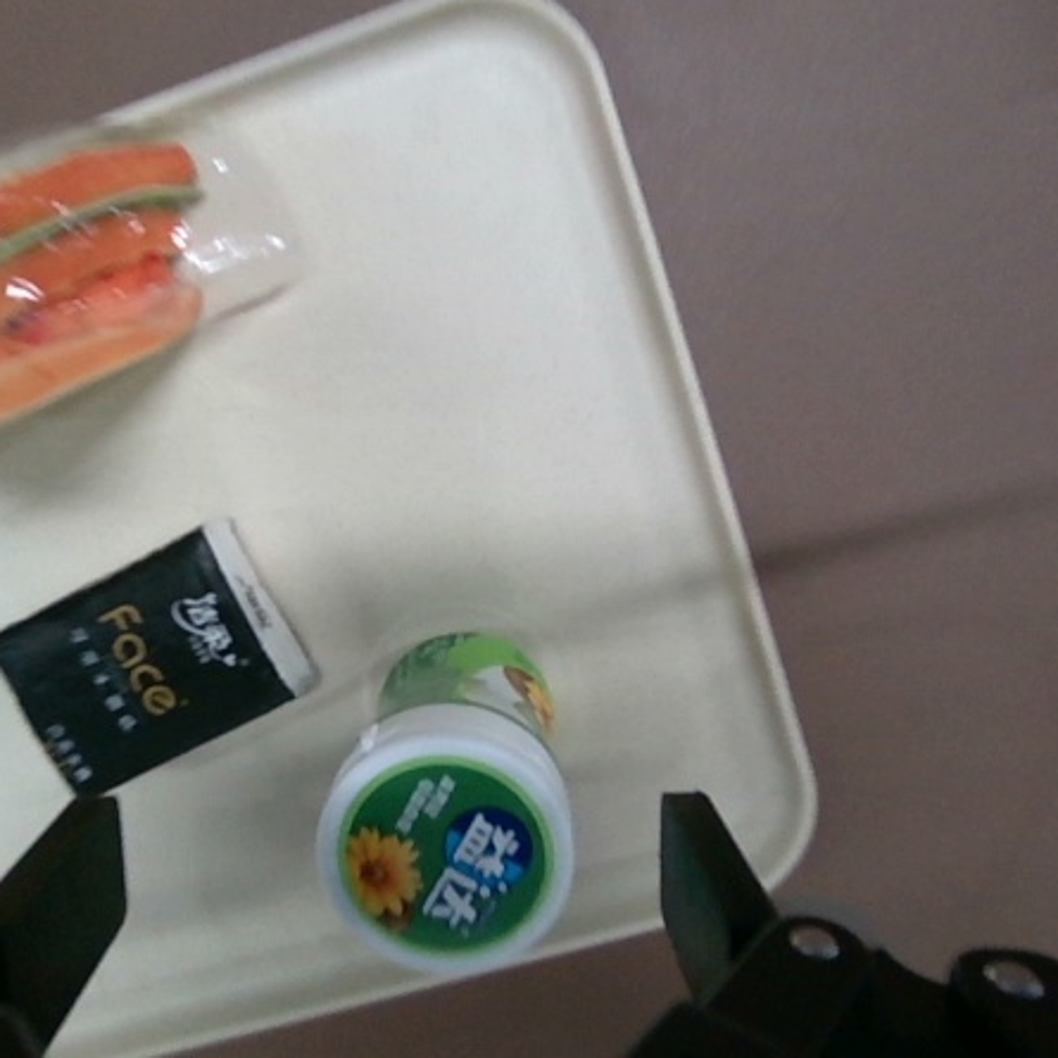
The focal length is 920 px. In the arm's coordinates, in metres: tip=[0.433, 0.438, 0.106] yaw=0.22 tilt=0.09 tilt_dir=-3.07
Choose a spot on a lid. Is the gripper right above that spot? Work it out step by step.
Lid: at (443, 842)
Where the gripper would land: (425, 732)
Offset right in the picture: about 0.004 m
Offset up in the picture: about -0.023 m
Picture right, in the arm's axes = (cos(yaw), sin(yaw)) = (cos(0.22), sin(0.22)) = (0.976, 0.218)
Picture up, in the arm's axes = (-sin(yaw), cos(yaw)) = (-0.218, 0.976)
Move = offset right * picture right + offset up * picture up = 0.004 * (0.976, 0.218) + (-0.023) * (-0.218, 0.976) = (0.009, -0.022) m
Goal = tip + move = (0.433, 0.438) + (0.009, -0.022) = (0.442, 0.416) m
Length of the move = sqrt(0.009^2 + (-0.022)^2) = 0.024 m
Lined up (within 0.02 m)? 0.024 >= 0.02, so no
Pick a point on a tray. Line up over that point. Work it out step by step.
Tray: at (443, 438)
Where the gripper would land: (425, 732)
Offset right in the picture: about -0.004 m
Offset up in the picture: about 0.054 m
Picture right, in the arm's axes = (cos(yaw), sin(yaw)) = (cos(0.22), sin(0.22)) = (0.976, 0.218)
Picture up, in the arm's axes = (-sin(yaw), cos(yaw)) = (-0.218, 0.976)
Move = offset right * picture right + offset up * picture up = -0.004 * (0.976, 0.218) + 0.054 * (-0.218, 0.976) = (-0.016, 0.052) m
Goal = tip + move = (0.433, 0.438) + (-0.016, 0.052) = (0.417, 0.490) m
Length of the move = sqrt((-0.016)^2 + 0.052^2) = 0.054 m
Lined up before moving (within 0.02 m)? 0.054 >= 0.02, so no
